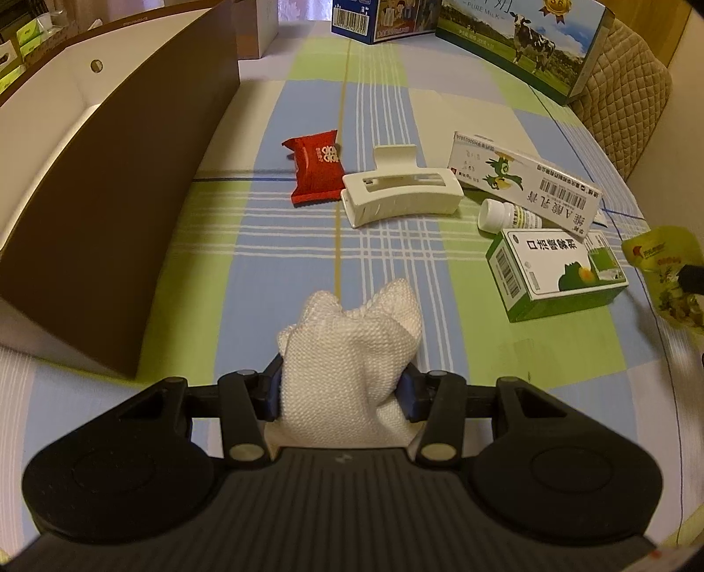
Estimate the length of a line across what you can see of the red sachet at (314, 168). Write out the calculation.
True size ~ 3.5 cm
Opposite edges: (295, 172), (341, 164)
Apparent size = sqrt((341 - 295)**2 + (172 - 164)**2) = 47 px
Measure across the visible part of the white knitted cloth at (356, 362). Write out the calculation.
True size ~ 4.4 cm
Opposite edges: (284, 361), (407, 364)
Apparent size = sqrt((407 - 284)**2 + (364 - 361)**2) = 123 px
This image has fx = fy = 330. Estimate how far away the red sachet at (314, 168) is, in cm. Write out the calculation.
Distance from the camera = focal length * true size / apparent size = 330 * 3.5 / 47 = 24.6 cm
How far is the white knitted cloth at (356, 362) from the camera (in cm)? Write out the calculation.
Distance from the camera = focal length * true size / apparent size = 330 * 4.4 / 123 = 11.8 cm
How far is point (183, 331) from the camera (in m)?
0.177
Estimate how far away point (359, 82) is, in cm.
33.4
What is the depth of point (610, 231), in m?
0.252
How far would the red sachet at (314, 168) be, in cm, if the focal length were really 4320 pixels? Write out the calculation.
Distance from the camera = focal length * true size / apparent size = 4320 * 3.5 / 47 = 321.7 cm
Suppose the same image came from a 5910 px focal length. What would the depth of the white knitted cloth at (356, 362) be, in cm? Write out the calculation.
Distance from the camera = focal length * true size / apparent size = 5910 * 4.4 / 123 = 211.4 cm
